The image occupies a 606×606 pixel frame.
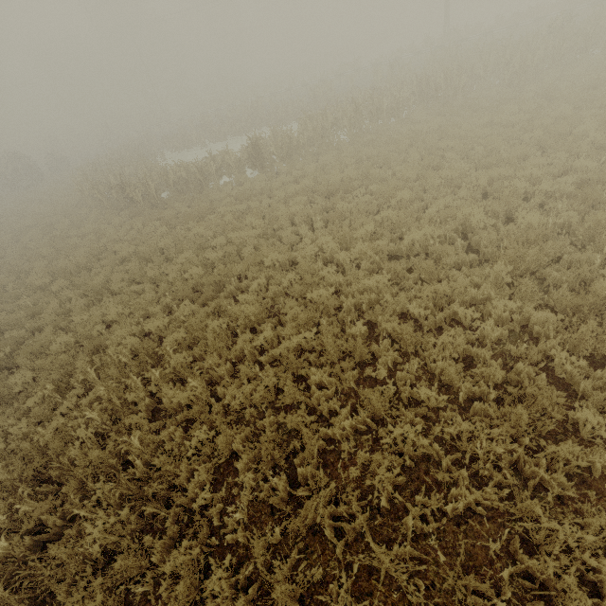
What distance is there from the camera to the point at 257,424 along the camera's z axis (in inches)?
219

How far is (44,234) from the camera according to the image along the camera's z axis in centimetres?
1756

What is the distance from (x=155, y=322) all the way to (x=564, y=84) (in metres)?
19.6

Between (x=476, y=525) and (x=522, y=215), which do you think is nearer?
(x=476, y=525)

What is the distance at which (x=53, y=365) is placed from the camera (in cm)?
794

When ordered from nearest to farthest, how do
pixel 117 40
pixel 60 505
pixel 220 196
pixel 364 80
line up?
pixel 60 505 → pixel 220 196 → pixel 364 80 → pixel 117 40

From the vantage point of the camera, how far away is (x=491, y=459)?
4016 mm

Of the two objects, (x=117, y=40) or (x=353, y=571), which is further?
(x=117, y=40)

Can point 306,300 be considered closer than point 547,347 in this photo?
No

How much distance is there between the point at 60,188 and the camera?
28.0m

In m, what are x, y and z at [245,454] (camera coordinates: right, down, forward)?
(-0.90, 2.39, 4.76)

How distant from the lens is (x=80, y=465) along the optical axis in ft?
18.0

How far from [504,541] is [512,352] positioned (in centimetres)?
286

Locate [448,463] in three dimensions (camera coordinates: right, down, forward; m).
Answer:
(2.01, 2.22, 4.18)

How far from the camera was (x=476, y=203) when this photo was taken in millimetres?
8523

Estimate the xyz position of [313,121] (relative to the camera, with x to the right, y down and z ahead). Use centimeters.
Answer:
(63, -1044, 1745)

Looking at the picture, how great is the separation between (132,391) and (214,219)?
804 cm

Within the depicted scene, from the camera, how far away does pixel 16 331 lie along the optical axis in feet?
31.3

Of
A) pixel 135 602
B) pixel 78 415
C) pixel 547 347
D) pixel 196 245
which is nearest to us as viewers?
pixel 135 602

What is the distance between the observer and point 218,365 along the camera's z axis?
6730mm
